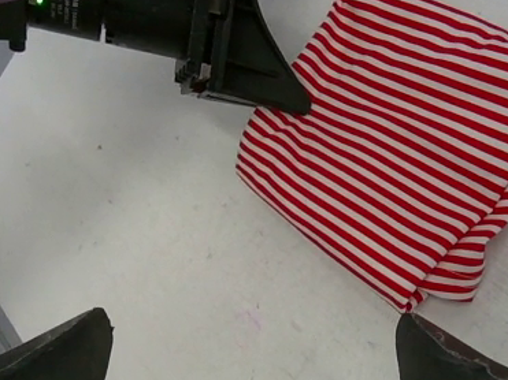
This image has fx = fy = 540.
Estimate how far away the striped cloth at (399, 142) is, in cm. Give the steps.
Real size ≈ 18.1 cm
Opposite edges: (334, 255), (473, 15)
Size in the image = √((473 - 334)² + (255 - 15)²) = 277 px
Depth = focal length · real size / size in the image = 540 · 18.1 / 277 = 35.3 cm
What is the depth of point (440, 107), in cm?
35.1
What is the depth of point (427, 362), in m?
0.12
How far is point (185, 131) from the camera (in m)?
0.50
